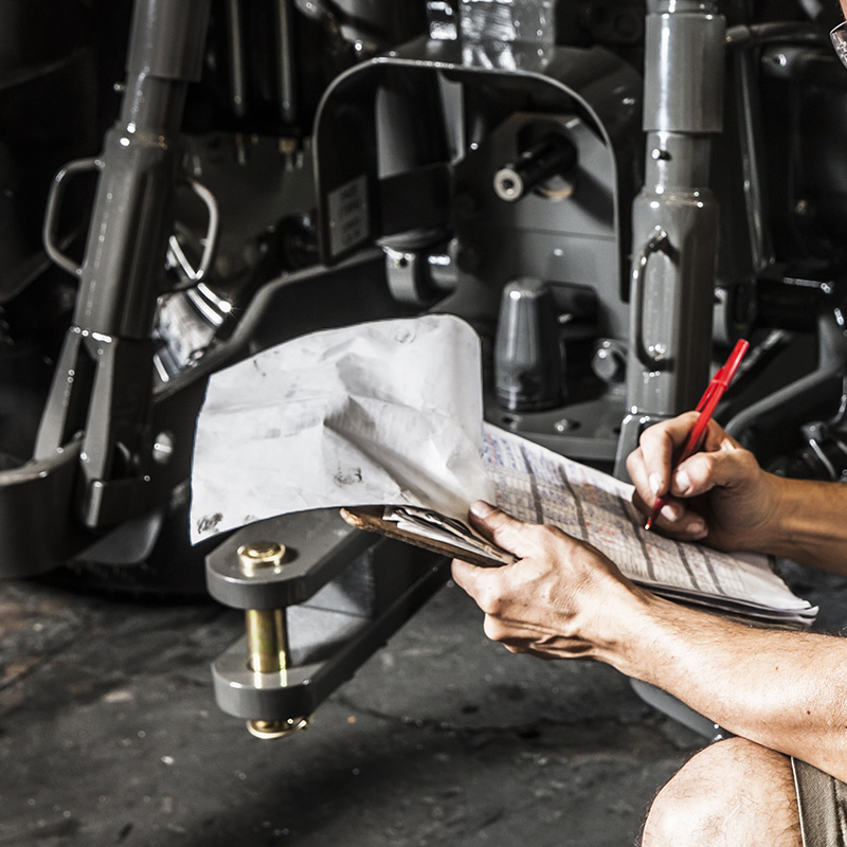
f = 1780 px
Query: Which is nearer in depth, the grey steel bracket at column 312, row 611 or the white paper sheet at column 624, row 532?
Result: The white paper sheet.
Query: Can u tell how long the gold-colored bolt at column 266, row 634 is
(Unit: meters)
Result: 0.15 m.
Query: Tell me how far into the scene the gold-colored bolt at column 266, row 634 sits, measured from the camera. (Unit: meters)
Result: 1.34 m.
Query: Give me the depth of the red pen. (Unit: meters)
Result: 1.19 m.
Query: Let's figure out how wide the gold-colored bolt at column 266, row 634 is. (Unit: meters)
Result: 0.03 m.
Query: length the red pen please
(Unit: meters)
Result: 0.14 m.
